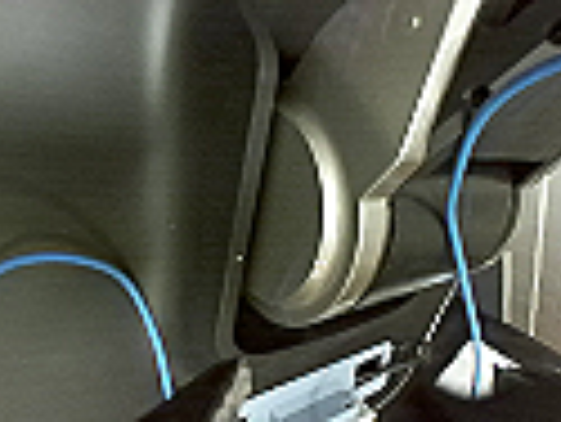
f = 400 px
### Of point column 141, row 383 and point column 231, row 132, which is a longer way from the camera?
That would be point column 141, row 383.

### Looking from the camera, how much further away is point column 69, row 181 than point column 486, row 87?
My estimate is 4.1 cm.

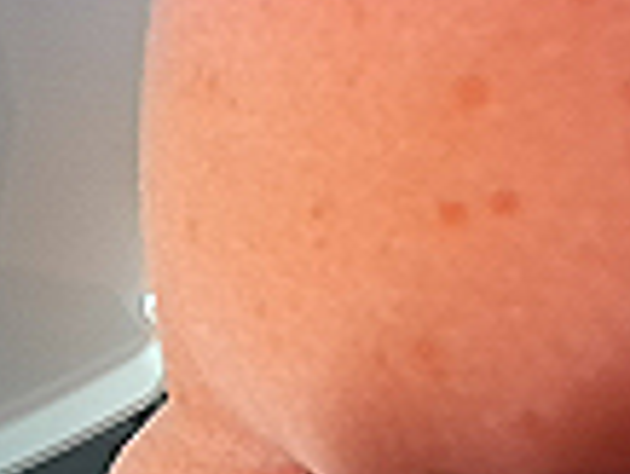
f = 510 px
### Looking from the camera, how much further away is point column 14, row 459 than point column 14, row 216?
My estimate is 3.1 cm.

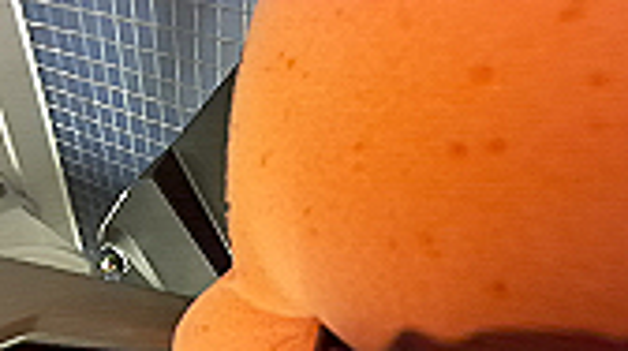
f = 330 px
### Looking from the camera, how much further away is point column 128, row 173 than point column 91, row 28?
My estimate is 15.4 cm.

